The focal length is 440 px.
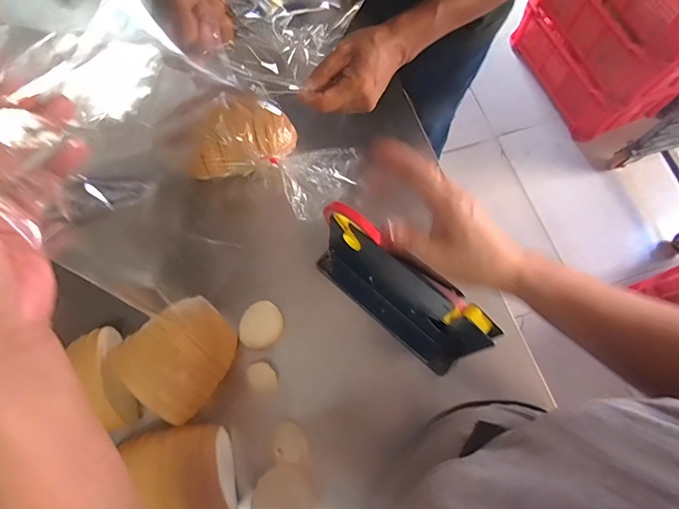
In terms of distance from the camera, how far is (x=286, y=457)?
49.5 centimetres

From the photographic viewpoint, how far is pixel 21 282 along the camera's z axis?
0.213m

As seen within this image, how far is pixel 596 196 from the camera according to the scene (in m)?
1.394

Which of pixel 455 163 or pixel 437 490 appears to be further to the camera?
pixel 455 163

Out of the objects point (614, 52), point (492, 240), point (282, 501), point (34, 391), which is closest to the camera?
point (34, 391)

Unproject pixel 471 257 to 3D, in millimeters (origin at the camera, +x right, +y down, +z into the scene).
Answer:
(101, 2, 335)

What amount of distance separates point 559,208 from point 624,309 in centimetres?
116.5

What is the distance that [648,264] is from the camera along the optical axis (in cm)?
134.7

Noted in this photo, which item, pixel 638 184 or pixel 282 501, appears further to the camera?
pixel 638 184

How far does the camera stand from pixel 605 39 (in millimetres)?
1225

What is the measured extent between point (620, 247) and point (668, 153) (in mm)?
314

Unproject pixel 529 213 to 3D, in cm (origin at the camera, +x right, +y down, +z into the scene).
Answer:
(59.9, -12.9, 137.7)

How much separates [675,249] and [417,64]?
3.473ft

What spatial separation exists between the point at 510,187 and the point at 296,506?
3.920 feet

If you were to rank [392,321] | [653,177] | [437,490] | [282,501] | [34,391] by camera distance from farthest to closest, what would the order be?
[653,177] > [392,321] > [282,501] > [437,490] > [34,391]

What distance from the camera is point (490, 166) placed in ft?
4.636

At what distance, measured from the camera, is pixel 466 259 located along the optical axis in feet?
1.101

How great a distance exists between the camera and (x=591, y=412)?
0.280 meters

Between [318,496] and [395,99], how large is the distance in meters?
0.537

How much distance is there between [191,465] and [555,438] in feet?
1.114

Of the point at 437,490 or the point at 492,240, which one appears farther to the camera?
the point at 492,240

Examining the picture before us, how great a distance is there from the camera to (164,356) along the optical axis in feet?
1.508

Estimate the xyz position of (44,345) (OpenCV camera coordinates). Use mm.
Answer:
(-152, 47, 224)
